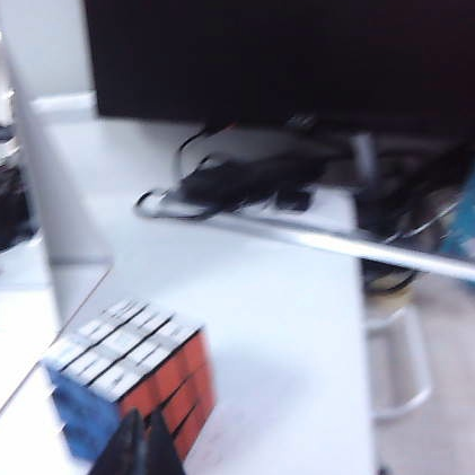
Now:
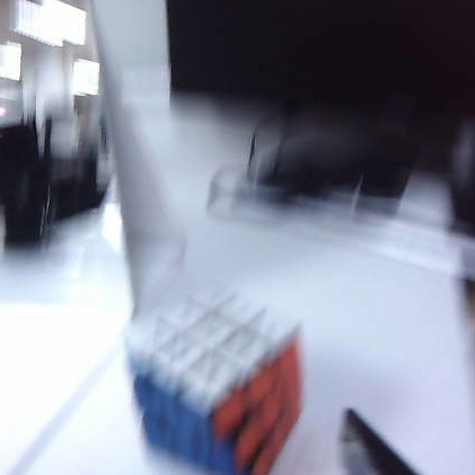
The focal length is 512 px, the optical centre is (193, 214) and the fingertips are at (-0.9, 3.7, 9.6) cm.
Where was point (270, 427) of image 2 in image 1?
[181, 421]
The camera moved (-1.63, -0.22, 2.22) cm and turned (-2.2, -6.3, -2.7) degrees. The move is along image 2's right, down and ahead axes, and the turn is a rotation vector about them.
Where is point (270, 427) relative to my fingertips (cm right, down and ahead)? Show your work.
Match in image 1: (181, 421)
Lens distortion: small
Corrected for the turn = (181, 421) rotated by (2.2, 6.3, 2.7) degrees = (228, 399)
Shift in x = 228 - 270 = -42 px
Pixels from centre = 228 - 193 = 35 px
Depth = (focal length * move right - pixels from centre * move ahead) / shift = (512 * (-1.63) - 35 * 2.22) / (-42) = (-834.56 - 77.7) / (-42) = -912.26 / (-42) = 21.7 cm
Right of the camera = (x - centre x) * depth / focal length = (270 - 193) * 21.7 / 512 = 3.3 cm
Down from the camera = (y - centre y) * depth / focal length = (427 - 214) * 21.7 / 512 = 9.0 cm
Offset = (right, down, depth) - fingertips = (3.3, 9.0, 21.7) - (-0.9, 3.7, 9.6) = (4.2, 5.3, 12.1) cm
Is that point where the fingertips would close? no
